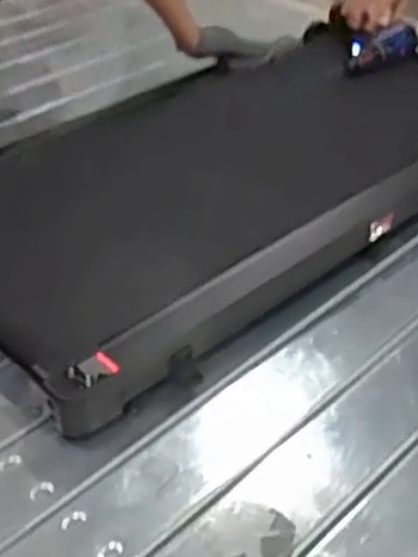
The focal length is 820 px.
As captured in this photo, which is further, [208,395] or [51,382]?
[208,395]

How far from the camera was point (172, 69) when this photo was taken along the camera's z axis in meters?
1.640

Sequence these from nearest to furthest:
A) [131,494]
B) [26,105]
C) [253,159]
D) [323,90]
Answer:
[131,494] → [253,159] → [323,90] → [26,105]

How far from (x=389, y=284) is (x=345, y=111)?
38.1 cm

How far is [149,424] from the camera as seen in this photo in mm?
883

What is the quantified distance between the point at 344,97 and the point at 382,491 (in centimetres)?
78.8

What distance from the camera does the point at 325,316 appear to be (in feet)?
3.416

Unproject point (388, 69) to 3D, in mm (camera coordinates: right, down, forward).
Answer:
(312, -362, 1477)

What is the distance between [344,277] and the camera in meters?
1.112

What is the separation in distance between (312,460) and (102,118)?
0.698 metres

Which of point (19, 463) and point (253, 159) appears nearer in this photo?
point (19, 463)

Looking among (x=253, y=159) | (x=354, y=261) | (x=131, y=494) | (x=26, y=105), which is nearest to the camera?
(x=131, y=494)

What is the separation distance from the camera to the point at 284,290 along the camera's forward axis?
1.021 m

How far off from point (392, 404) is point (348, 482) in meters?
0.153

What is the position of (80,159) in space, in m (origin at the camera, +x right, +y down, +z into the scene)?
(-0.194, -0.178, 1.243)

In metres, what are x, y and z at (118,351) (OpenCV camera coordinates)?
(-0.096, 0.077, 0.861)

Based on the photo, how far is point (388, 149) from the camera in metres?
1.296

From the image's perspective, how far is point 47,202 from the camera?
1.189 metres

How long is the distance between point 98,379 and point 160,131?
0.582 meters

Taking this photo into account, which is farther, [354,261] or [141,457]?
[354,261]

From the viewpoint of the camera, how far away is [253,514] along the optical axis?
78.0cm

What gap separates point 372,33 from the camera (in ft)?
4.942

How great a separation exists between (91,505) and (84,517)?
1.5 cm
